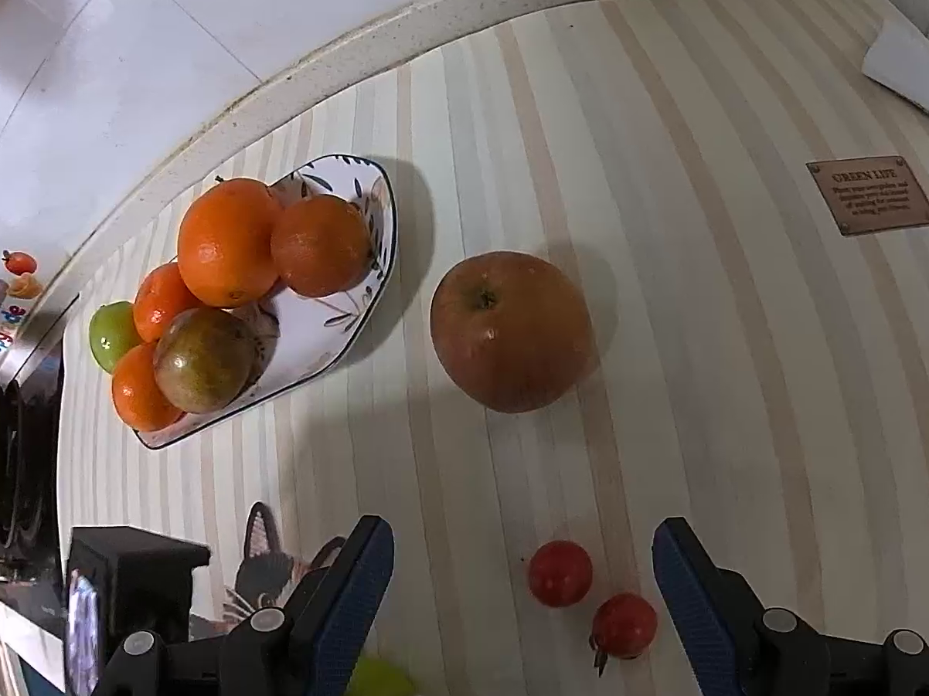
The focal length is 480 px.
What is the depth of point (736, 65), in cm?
22.6
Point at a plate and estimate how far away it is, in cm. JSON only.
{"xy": [303, 338], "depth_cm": 25.9}
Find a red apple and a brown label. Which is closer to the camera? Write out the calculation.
Red apple: at (509, 324), depth ≈ 16.6 cm
Brown label: at (870, 195), depth ≈ 19.0 cm
Comparison: 16.6 < 19.0
Answer: red apple
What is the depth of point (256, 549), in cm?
25.0
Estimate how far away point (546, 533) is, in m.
0.206
